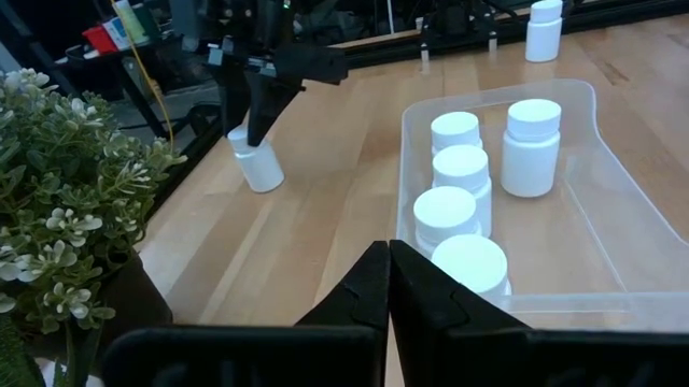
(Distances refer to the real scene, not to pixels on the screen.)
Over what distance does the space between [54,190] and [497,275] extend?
0.218m

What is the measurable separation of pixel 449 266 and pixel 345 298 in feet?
0.385

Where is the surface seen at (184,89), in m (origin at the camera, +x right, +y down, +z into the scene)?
(-1.688, -1.114, 3.590)

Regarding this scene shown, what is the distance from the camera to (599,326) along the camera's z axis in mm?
203

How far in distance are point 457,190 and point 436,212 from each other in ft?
0.073

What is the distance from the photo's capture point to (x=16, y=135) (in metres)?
0.161

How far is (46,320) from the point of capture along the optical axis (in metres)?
0.152

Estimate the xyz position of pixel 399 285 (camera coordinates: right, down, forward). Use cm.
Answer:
(1.3, 2.1, 8.4)

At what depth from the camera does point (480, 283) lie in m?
0.162

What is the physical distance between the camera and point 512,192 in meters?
0.299

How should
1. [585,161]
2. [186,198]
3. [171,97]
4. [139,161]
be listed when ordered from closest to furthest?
[139,161]
[585,161]
[186,198]
[171,97]

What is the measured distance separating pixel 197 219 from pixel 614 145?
0.426m

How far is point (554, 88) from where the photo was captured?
28.1 centimetres

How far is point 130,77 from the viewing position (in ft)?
9.174

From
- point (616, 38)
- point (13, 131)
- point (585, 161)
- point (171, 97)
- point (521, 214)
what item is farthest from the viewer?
point (171, 97)

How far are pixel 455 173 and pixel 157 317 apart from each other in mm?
241

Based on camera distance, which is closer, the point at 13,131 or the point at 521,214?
the point at 13,131

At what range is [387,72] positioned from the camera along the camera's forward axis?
0.589m

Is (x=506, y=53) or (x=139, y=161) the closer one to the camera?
(x=139, y=161)

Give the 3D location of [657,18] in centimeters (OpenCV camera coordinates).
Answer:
(44.9, -25.9, 50.1)

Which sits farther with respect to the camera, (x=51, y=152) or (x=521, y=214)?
(x=521, y=214)

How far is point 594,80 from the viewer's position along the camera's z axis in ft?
1.360

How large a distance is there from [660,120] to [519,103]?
0.173m
